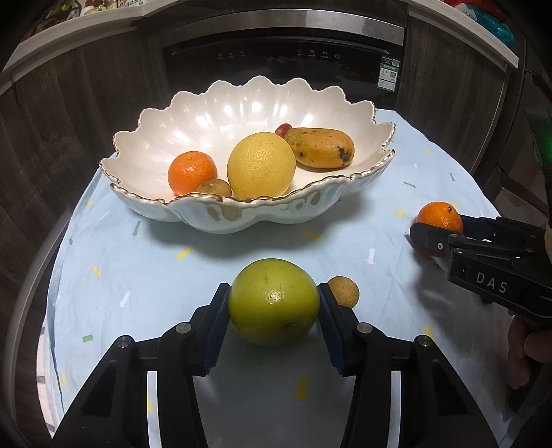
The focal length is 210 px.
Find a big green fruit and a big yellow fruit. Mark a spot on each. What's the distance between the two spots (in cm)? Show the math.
Big green fruit: pixel (273, 299), depth ~ 8.9 cm
Big yellow fruit: pixel (261, 162), depth ~ 14.1 cm
Difference in the image plane ~ 7.9 cm
Depth difference = 14.1 - 8.9 = 5.2 cm
Distance = sqrt(difference in the image plane**2 + depth difference**2) = sqrt(7.9**2 + 5.2**2) = 9.5 cm
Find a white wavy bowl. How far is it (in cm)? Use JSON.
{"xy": [209, 122], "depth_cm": 25.4}
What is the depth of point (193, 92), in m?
0.45
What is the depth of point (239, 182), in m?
0.15
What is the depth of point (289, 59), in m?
0.35
